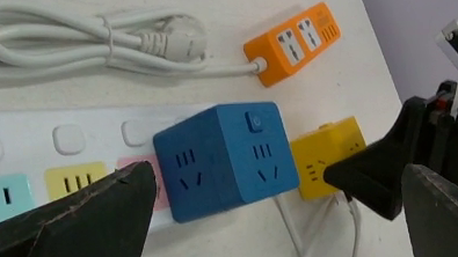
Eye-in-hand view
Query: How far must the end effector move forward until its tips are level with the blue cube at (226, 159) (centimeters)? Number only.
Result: 6.2
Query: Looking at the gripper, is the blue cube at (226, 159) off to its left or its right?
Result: left
